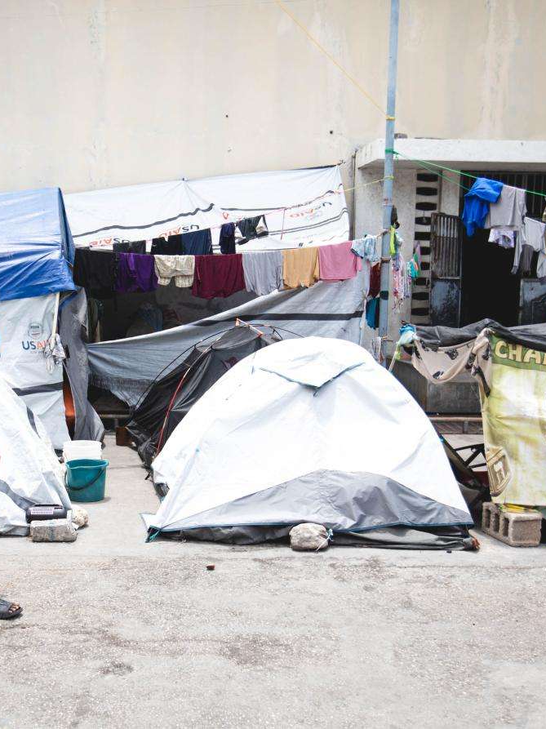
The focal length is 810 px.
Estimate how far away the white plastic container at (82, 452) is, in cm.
747.7
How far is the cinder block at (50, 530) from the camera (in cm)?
600.4
